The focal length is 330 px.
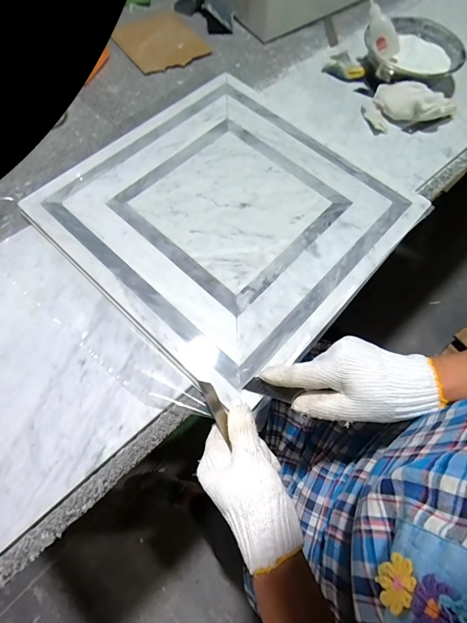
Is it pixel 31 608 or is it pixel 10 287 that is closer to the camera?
pixel 10 287

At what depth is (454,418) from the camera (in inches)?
8.83

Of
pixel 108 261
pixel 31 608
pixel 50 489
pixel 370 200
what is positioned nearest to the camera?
pixel 50 489

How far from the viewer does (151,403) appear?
0.349 m

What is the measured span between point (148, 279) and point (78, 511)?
25.1 cm

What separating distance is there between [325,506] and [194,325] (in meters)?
0.264

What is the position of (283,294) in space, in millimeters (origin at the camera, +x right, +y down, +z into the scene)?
(61, -20, 392)

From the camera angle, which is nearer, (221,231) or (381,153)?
(221,231)

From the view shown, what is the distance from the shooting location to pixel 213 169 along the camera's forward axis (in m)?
0.469

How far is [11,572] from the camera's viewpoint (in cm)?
29.6

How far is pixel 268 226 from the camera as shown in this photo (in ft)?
1.423

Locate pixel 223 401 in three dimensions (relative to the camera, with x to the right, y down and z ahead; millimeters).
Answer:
(-10, 94, 341)

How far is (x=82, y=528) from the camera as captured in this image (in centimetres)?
94.9

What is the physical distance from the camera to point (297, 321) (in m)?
0.379

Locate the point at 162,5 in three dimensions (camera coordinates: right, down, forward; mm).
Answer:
(-149, -648, 689)

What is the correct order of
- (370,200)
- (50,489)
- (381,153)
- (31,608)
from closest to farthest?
(50,489) → (370,200) → (381,153) → (31,608)

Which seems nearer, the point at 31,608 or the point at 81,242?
the point at 81,242

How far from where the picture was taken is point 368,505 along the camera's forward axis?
23.4 cm

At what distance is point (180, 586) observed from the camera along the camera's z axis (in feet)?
3.106

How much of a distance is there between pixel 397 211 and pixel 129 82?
0.514 m

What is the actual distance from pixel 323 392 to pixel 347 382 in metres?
0.032

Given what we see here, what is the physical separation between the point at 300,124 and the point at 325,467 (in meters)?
0.504

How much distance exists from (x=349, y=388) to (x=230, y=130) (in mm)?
428
